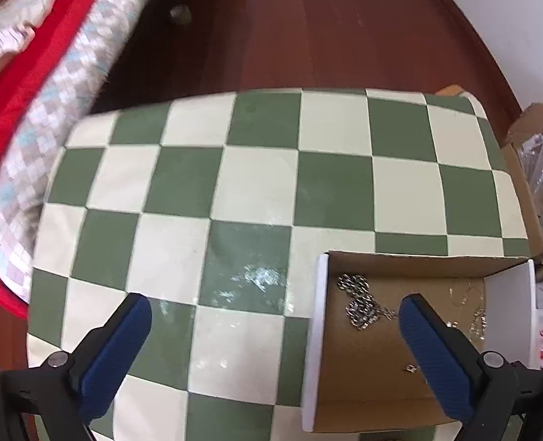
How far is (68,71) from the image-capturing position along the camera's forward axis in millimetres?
374

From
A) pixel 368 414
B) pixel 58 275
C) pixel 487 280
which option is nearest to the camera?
pixel 368 414

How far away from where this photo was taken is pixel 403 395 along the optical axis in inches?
8.41

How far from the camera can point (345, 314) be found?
24.1 centimetres

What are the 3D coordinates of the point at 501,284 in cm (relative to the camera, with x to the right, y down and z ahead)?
(20.5, 6.0, 20.8)

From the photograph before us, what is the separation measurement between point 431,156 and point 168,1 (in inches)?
58.09

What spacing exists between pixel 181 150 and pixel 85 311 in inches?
7.76

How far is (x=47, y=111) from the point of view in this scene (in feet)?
1.116

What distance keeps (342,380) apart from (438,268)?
0.121 metres

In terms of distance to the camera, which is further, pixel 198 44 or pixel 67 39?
pixel 198 44

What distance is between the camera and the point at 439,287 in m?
0.241

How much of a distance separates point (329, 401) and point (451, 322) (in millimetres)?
130

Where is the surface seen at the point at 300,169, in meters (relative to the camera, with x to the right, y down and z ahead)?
(0.028, -0.049, 0.288)

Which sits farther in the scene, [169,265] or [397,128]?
[397,128]

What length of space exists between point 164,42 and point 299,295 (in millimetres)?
1177

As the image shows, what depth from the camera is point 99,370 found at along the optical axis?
0.066 m

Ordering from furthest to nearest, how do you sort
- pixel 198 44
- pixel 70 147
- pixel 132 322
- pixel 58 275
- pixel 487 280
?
pixel 198 44
pixel 70 147
pixel 58 275
pixel 487 280
pixel 132 322

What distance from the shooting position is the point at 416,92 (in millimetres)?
863

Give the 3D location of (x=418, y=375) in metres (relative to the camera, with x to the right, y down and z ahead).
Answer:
(0.129, 0.138, 0.217)

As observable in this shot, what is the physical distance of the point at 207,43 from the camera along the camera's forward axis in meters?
0.987

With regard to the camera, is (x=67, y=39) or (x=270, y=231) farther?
(x=67, y=39)

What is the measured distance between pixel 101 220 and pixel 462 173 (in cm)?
38.9

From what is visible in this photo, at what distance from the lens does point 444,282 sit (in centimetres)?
24.2
